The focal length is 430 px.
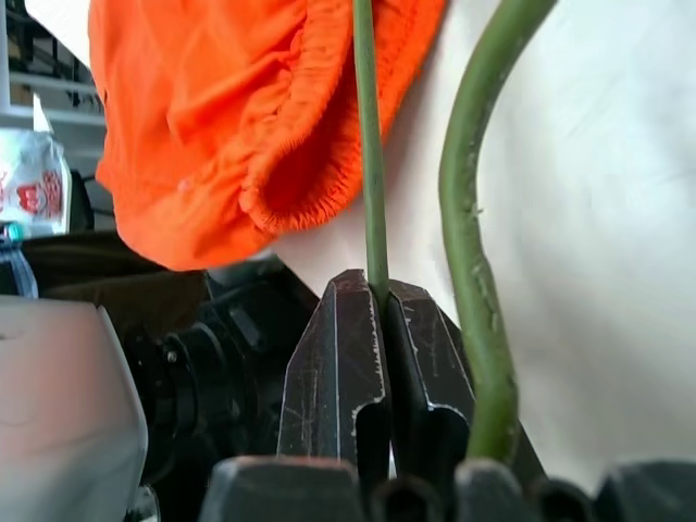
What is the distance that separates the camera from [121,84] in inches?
9.70

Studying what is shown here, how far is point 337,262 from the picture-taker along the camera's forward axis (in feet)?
0.552

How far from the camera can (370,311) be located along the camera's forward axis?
0.072 m

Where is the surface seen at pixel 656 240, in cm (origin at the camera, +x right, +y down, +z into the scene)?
(7.4, -0.5, 10.0)

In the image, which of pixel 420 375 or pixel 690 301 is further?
pixel 690 301

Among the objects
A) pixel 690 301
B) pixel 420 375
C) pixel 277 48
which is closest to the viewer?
pixel 420 375

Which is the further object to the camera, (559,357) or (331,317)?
(559,357)

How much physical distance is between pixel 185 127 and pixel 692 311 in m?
0.189

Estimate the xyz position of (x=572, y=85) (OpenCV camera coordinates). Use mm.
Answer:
(59, -45, 109)

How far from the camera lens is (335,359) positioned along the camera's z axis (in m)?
0.063

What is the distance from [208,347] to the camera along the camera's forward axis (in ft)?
1.066

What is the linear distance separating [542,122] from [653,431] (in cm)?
8.4

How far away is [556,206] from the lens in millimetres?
115

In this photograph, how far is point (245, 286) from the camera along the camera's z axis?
0.397 m

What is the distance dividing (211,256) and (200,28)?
0.101 meters

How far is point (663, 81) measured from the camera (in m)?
0.096

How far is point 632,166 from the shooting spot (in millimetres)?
102

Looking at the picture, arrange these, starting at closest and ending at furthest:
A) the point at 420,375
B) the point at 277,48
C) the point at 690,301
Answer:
the point at 420,375, the point at 690,301, the point at 277,48

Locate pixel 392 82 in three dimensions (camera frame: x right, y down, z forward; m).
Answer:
(0.015, -0.054, 0.130)

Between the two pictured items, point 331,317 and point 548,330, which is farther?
point 548,330

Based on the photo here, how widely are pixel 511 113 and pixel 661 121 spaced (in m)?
0.036

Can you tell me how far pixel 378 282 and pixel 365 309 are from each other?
1.2 cm

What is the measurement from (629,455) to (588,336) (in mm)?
32
